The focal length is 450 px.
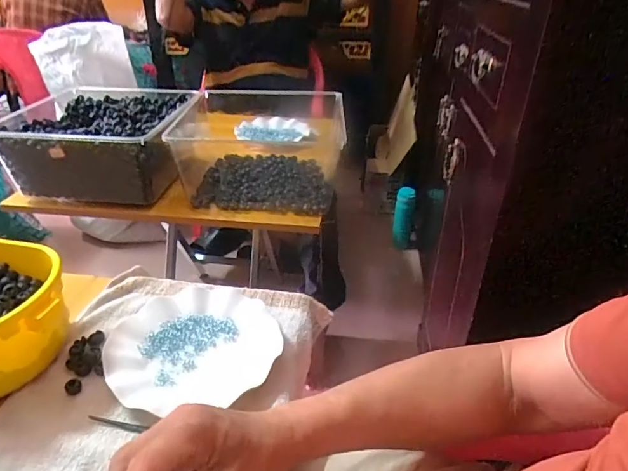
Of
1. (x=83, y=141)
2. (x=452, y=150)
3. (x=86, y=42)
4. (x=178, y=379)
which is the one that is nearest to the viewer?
(x=178, y=379)

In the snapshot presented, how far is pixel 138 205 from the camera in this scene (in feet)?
2.587

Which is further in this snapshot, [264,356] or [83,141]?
[83,141]

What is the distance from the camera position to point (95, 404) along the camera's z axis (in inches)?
17.57

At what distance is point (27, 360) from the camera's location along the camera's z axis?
1.445 ft

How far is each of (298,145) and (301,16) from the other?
79.9 centimetres

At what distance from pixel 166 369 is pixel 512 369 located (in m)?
0.345

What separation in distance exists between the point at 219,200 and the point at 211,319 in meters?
0.325

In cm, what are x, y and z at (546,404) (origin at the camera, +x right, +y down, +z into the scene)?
(19.5, 14.1, 38.1)

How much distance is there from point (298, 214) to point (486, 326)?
1.177 feet

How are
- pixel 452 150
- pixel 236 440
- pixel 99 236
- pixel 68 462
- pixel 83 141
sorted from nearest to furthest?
pixel 236 440 < pixel 68 462 < pixel 83 141 < pixel 452 150 < pixel 99 236

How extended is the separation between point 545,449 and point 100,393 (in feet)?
1.418

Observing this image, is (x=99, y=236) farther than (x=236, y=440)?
Yes

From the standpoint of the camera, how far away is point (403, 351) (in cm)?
119.8

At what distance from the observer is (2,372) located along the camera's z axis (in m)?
0.423

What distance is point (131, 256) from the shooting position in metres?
1.663

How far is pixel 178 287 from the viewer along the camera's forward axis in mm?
603

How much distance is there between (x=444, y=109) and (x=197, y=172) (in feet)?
2.286

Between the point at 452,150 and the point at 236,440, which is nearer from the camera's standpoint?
the point at 236,440

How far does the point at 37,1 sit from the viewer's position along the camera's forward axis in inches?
65.12

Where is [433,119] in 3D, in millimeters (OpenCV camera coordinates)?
(412, -400, 1559)

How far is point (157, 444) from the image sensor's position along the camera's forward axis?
29.2 cm

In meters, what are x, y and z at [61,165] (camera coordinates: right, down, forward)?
(-0.433, -0.121, 0.758)
